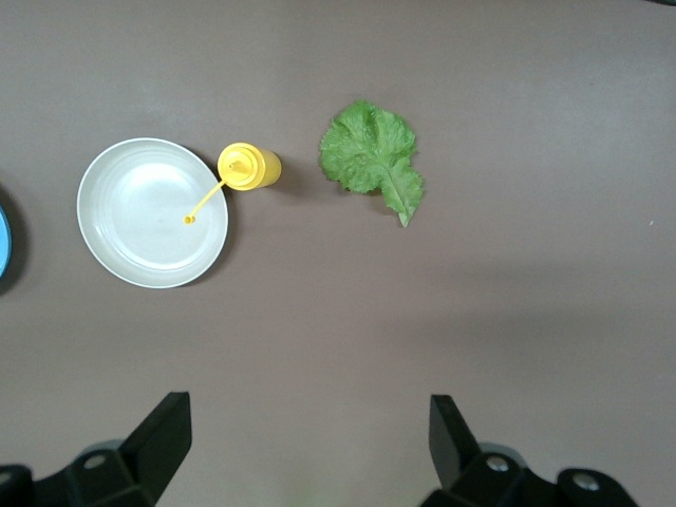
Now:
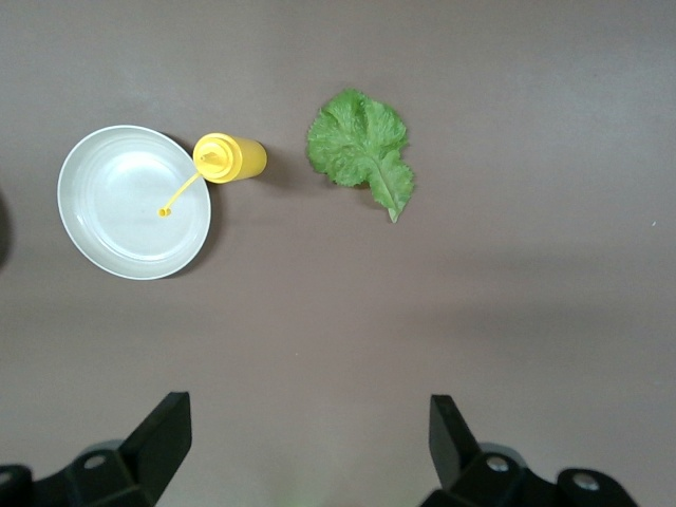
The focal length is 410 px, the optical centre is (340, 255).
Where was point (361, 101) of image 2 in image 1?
[372, 112]
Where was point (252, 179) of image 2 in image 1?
[267, 187]
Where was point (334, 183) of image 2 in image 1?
[347, 190]
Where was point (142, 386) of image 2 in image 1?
[157, 394]
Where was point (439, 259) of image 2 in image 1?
[449, 261]
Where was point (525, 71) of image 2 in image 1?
[526, 81]
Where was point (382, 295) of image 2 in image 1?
[395, 298]
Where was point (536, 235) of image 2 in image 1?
[540, 236]
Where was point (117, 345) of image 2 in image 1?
[133, 355]
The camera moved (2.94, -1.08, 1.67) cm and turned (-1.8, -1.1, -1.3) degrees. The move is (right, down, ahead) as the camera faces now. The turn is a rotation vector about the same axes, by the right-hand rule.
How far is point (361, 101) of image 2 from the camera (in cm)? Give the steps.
Match in image 1: (372, 112)
Lens distortion: small
With the camera's turn undone = (372, 112) rotated by (1.8, 1.1, 1.3) degrees = (384, 98)
Parallax in x = 384 − 361 = 23 px
Pixels from centre = 384 − 340 = 44 px
Depth = (focal length × move right − pixels from centre × move ahead) ÷ parallax = (410 × 2.94 − 44 × 1.67) ÷ 23 = (1205.4 − 73.48) ÷ 23 = 1131.92 ÷ 23 = 49.2 cm
